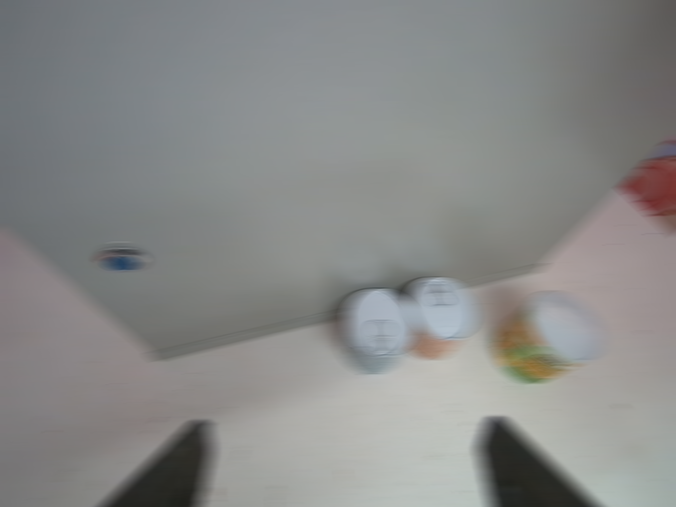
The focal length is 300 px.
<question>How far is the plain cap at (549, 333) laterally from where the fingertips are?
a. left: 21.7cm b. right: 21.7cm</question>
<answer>b</answer>
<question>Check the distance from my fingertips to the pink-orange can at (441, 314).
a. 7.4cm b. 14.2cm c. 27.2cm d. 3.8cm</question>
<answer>c</answer>
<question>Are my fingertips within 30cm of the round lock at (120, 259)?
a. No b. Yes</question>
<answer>b</answer>
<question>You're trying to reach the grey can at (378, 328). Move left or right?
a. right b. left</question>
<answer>a</answer>
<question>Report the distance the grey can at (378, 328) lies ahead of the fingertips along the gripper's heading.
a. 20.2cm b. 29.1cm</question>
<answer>a</answer>
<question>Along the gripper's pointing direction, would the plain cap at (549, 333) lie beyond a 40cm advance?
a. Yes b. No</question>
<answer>b</answer>
